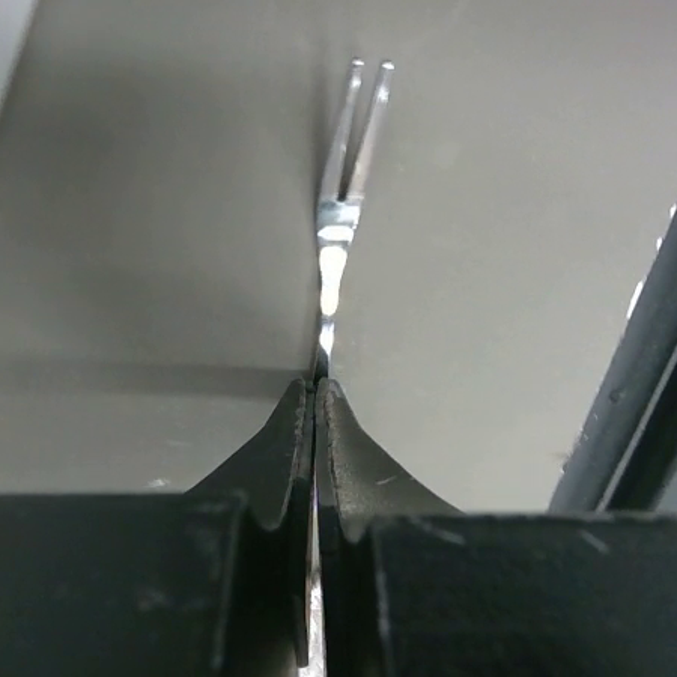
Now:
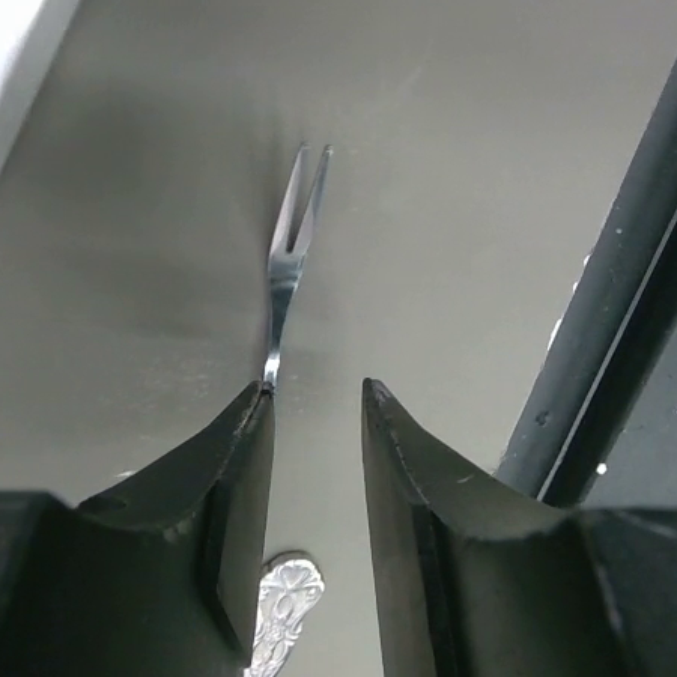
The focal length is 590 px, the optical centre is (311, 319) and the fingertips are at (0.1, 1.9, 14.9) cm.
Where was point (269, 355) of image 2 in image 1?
[320, 329]
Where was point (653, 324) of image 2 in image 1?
out of view
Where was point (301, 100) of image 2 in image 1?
[348, 13]
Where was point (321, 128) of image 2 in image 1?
[372, 50]
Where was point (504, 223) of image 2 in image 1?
[577, 172]
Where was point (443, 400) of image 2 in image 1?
[503, 382]
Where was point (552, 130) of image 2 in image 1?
[634, 55]
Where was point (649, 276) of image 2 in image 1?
out of view
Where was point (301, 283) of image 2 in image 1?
[355, 239]
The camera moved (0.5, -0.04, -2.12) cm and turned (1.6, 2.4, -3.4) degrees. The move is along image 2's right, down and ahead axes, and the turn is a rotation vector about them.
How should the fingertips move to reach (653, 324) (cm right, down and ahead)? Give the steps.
Match in image 1: out of view, so can't triangulate
Estimated depth ≈ 19.5 cm
Right of the camera = (x - centre x) · depth / focal length = (653 - 311) · 19.5 / 590 = 11.3 cm
Down from the camera = (y - centre y) · depth / focal length = (324 - 319) · 19.5 / 590 = 0.2 cm
From the fingertips = (right, down, depth) - fingertips = (11.3, 0.2, 19.5) - (0.1, 1.9, 14.9) = (11.2, -1.7, 4.6) cm
Between the fingers? no
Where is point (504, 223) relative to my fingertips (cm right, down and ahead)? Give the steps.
Match in image 1: (577, 172)
Lens distortion: small
Without the rotation = (577, 172) rotated by (-1.6, -2.4, 3.4) degrees = (554, 207)
Shift in x = 554 - 504 = 50 px
Pixels from centre = 554 - 311 = 243 px
Depth = (focal length · move right - pixels from centre · move ahead) / shift = (590 · 0.5 - 243 · (-2.12)) / 50 = (295 - (-515.16)) / 50 = 810.16 / 50 = 16.2 cm
Right of the camera = (x - centre x) · depth / focal length = (504 - 311) · 16.2 / 590 = 5.3 cm
Down from the camera = (y - centre y) · depth / focal length = (223 - 319) · 16.2 / 590 = -2.6 cm
From the fingertips = (right, down, depth) - fingertips = (5.3, -2.6, 16.2) - (0.1, 1.9, 14.9) = (5.2, -4.5, 1.3) cm
Between the fingers? no
